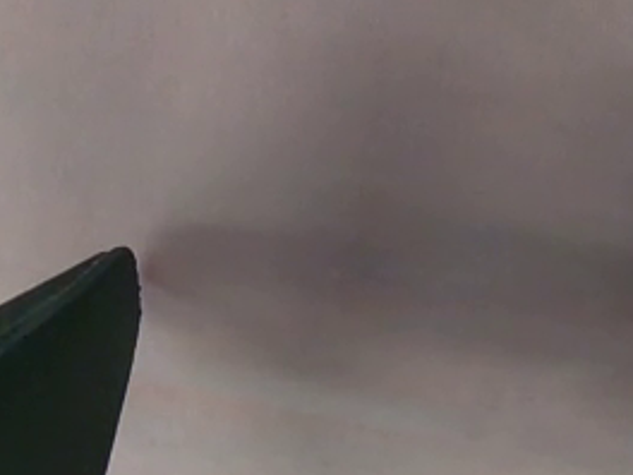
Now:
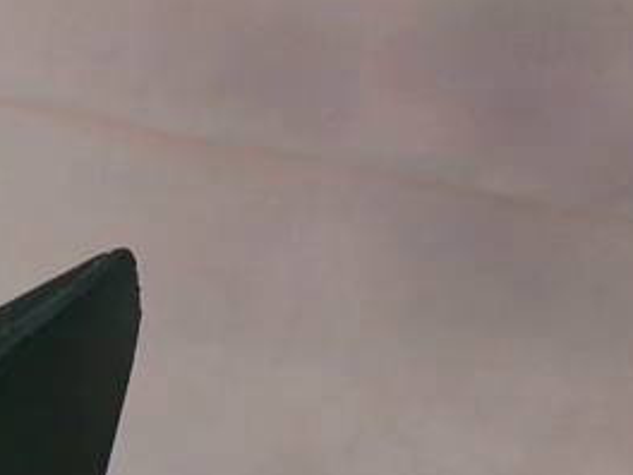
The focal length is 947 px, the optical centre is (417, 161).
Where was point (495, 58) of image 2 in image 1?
[510, 282]
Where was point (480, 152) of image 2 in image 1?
[490, 391]
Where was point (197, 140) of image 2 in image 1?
hidden
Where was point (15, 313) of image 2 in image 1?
on the gripper
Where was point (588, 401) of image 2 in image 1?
out of view
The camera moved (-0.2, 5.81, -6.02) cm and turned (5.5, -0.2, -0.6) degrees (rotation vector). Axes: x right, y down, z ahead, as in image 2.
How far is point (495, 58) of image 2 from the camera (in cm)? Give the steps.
In image 1: (510, 282)
Lens distortion: small
Without the rotation = (510, 282) rotated by (-5.5, 0.2, 0.6) degrees = (513, 377)
Shift in y = 377 - 58 = 319 px
Pixels from centre = 377 - 161 = 216 px
Depth = (focal length * move down - pixels from centre * move ahead) / shift = (947 * 5.81 - 216 * (-6.02)) / 319 = (5502.07 - (-1300.32)) / 319 = 6802.39 / 319 = 21.3 cm
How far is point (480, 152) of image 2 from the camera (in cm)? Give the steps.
In image 1: (490, 391)
Lens distortion: small
Without the rotation = (490, 391) rotated by (-5.5, 0.2, 0.6) degrees = (493, 491)
Shift in y = 491 - 152 = 339 px
Pixels from centre = 491 - 161 = 330 px
Depth = (focal length * move down - pixels from centre * move ahead) / shift = (947 * 5.81 - 330 * (-6.02)) / 339 = (5502.07 - (-1986.6)) / 339 = 7488.67 / 339 = 22.1 cm
